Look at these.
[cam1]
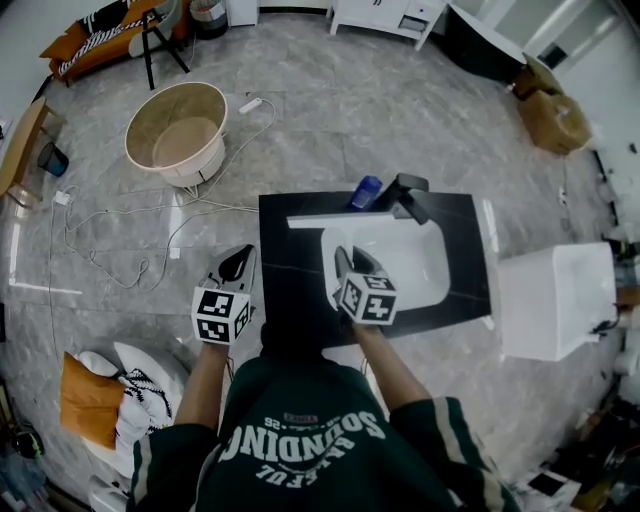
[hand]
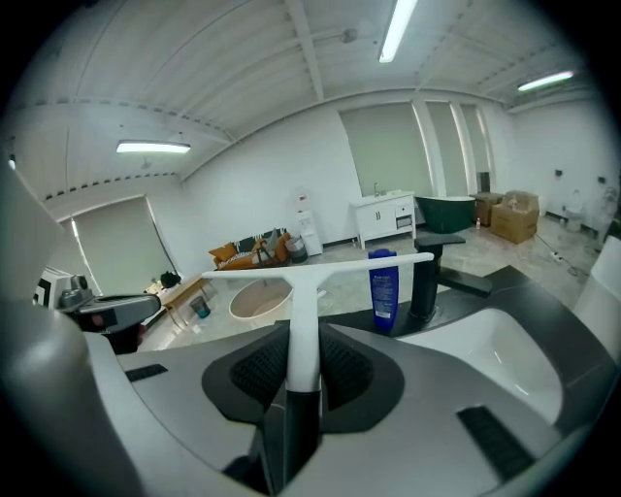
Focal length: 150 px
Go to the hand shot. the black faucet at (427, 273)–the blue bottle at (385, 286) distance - 0.3 feet
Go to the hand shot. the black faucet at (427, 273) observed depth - 0.7 feet
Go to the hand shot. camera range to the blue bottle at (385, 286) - 0.8 feet
